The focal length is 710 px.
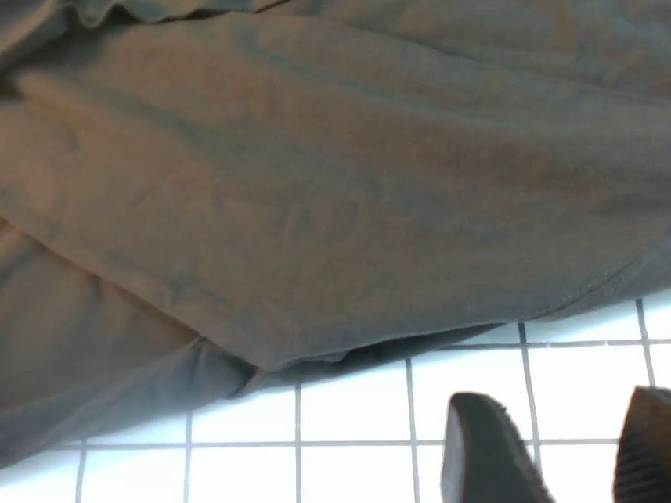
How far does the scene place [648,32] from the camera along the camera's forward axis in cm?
33.9

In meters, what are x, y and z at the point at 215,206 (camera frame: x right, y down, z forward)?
(-0.058, -0.021, 0.339)

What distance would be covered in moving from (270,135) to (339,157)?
37mm

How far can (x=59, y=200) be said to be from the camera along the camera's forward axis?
0.351 meters

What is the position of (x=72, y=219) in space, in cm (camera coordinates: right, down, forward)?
(-13.0, -1.6, 34.7)

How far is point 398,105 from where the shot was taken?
13.55 inches

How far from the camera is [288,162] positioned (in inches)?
13.45

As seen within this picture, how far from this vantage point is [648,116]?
0.325 metres

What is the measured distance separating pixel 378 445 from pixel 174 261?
12.6cm

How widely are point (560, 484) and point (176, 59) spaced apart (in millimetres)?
271

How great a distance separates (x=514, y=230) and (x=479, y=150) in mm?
42

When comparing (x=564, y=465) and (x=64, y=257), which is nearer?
(x=564, y=465)

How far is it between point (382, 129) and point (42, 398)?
0.202 meters

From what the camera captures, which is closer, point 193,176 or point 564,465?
point 564,465

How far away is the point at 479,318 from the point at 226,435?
0.394 ft

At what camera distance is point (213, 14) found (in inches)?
14.99

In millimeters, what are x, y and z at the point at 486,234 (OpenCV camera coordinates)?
(66, -8, 317)

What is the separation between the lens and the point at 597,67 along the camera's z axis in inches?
13.27

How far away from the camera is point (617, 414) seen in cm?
29.0

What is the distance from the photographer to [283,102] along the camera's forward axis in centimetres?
35.3
